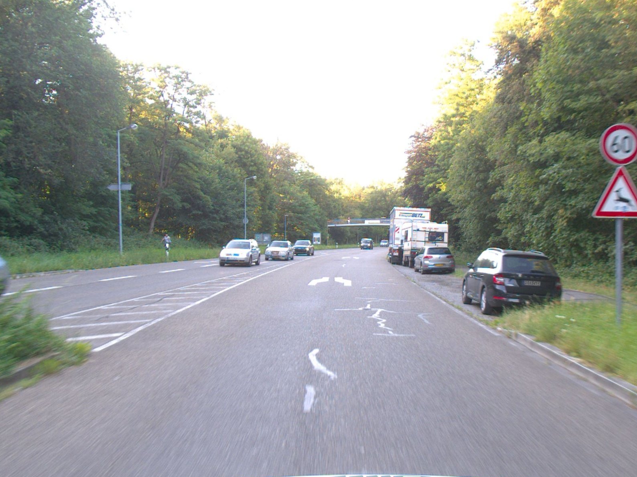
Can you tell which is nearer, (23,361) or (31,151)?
(23,361)

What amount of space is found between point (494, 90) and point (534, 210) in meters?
5.81

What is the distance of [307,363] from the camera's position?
815cm

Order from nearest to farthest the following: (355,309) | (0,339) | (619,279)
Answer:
(0,339), (355,309), (619,279)

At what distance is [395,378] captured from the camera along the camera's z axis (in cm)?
737

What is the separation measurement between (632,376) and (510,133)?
21.8 m

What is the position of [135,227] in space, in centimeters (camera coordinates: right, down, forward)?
(-1833, -102, 6603)

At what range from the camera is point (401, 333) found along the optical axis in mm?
10796

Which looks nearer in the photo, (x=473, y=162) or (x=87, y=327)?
(x=87, y=327)

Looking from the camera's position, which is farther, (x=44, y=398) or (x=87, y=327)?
(x=87, y=327)

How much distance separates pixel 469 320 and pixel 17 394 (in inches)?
340

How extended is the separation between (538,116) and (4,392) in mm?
23115

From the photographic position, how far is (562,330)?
9345 mm

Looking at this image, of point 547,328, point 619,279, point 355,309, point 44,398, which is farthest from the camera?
point 619,279

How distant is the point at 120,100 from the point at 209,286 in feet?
76.0

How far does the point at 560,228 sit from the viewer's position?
85.8ft

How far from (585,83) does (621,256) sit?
6060 millimetres

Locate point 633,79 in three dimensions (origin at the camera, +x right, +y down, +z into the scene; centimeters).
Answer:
(952, -460, 1922)

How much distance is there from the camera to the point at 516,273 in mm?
13776

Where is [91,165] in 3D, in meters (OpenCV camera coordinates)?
(-14.98, -4.58, 43.50)

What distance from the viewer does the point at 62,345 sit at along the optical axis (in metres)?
8.22

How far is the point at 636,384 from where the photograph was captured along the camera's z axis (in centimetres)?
643

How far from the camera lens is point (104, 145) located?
42.2 m
